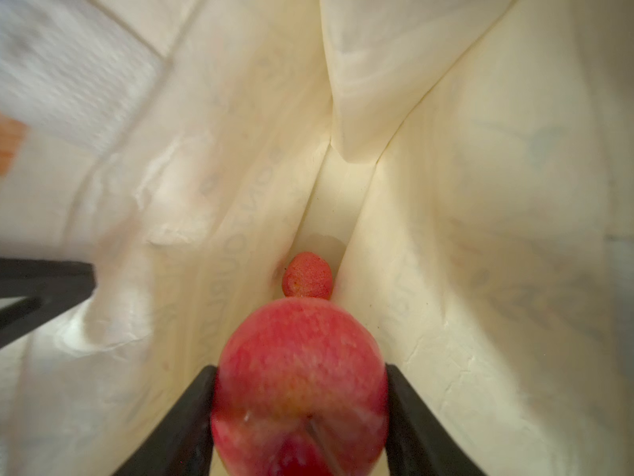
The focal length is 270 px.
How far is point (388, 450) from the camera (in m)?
0.06
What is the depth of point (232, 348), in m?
0.08
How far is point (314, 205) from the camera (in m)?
0.33
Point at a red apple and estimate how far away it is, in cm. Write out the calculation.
Location: (302, 379)
Edges: (215, 386), (387, 386)
Apparent size = 387 - 215 = 172 px
Physical size ~ 5.1 cm
Depth = focal length * physical size / apparent size = 270 * 5.1 / 172 = 8.0 cm
